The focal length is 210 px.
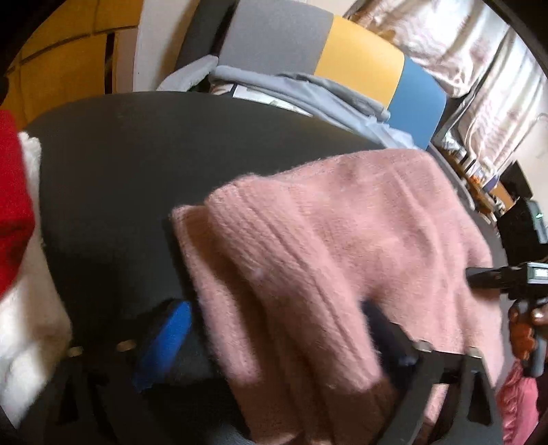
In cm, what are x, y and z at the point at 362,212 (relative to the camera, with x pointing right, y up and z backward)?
(6.3, 1.9, -14.0)

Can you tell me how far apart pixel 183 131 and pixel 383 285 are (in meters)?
0.252

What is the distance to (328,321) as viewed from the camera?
0.085 metres

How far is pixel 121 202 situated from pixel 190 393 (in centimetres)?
14.8

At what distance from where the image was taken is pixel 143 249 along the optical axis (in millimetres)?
124

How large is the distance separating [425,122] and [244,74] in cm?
92.9

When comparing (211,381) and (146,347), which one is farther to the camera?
(211,381)

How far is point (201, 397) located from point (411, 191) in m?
0.218

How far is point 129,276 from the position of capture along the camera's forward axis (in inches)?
4.39

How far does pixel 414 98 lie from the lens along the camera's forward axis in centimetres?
67.3

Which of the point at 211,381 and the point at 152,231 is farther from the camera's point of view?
the point at 152,231

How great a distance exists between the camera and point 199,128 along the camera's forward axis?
0.220m

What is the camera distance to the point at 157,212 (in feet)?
0.469

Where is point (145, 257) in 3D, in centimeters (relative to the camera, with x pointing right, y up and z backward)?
(-8.6, -1.2, -12.2)

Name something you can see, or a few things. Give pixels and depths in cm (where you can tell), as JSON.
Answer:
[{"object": "black leather seat", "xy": [137, 164], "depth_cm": 16.3}, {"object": "folded pink knit sweater", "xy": [325, 246]}, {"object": "grey garment", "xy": [308, 92], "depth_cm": 55.3}]

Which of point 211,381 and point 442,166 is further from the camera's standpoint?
point 442,166

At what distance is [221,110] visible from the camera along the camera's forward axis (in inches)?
10.24

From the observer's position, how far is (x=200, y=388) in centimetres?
9.0
